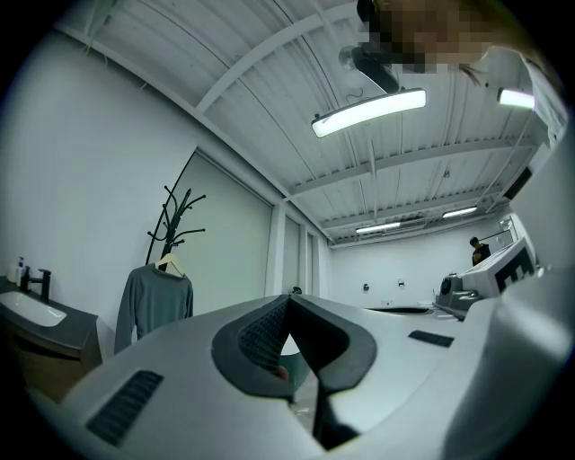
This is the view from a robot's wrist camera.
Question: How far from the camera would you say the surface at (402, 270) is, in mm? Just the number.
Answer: 3392

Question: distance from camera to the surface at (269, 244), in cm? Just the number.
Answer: 222.5

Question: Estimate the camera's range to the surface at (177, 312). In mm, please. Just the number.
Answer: 606

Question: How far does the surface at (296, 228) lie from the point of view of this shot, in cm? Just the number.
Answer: 306.0

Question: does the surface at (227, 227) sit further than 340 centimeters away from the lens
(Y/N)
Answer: N

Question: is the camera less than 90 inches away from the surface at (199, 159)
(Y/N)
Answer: Y

